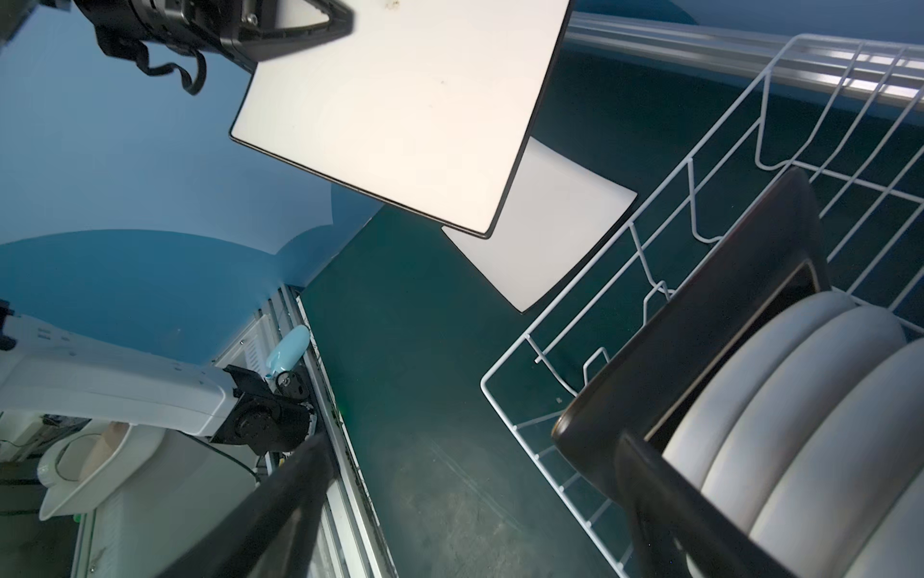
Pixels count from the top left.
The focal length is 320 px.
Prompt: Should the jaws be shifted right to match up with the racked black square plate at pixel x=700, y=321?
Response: yes

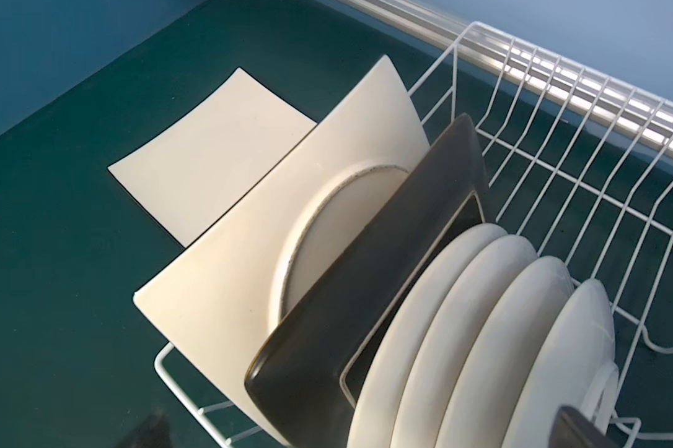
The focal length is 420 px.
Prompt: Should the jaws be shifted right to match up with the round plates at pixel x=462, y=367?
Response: yes

